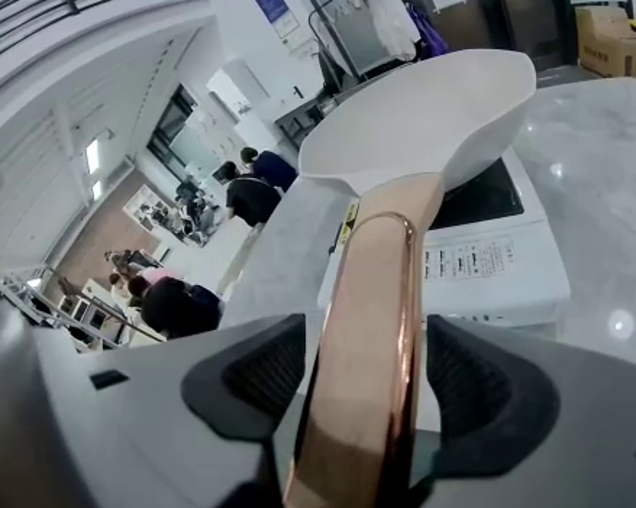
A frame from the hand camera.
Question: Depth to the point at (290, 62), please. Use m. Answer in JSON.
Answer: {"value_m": 2.01}

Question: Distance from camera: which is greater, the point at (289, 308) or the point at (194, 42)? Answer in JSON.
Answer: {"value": "point at (194, 42)"}

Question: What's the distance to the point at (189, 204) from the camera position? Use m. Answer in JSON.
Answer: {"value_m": 4.66}

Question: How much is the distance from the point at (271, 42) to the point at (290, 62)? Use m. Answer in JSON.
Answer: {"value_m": 0.34}

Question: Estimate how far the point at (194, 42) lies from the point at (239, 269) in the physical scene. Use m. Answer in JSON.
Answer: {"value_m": 3.16}

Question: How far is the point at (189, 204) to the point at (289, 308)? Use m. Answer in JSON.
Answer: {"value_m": 5.23}

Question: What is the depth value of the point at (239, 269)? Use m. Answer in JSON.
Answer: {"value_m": 2.45}

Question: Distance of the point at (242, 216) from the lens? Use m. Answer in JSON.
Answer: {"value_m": 2.49}

